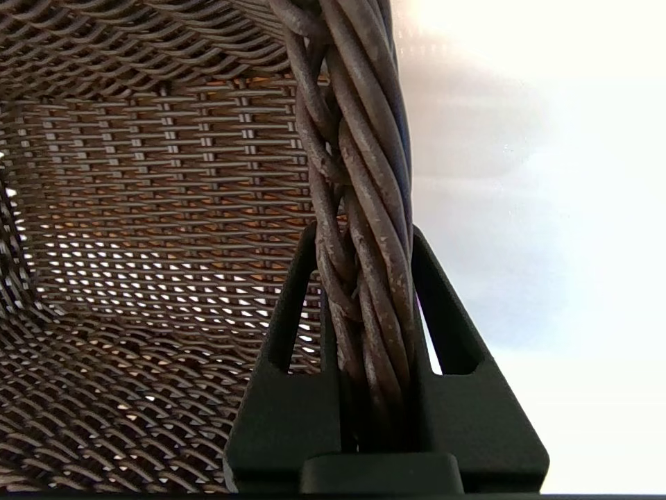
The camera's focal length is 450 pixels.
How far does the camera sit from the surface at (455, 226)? 34.2cm
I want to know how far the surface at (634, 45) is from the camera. 26.4cm
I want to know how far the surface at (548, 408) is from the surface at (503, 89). 24.4cm
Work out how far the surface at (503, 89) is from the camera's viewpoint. 30.0cm
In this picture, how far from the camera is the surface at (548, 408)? 35.7cm
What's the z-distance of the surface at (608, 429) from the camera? 34.2cm
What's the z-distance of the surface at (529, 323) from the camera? 34.3cm
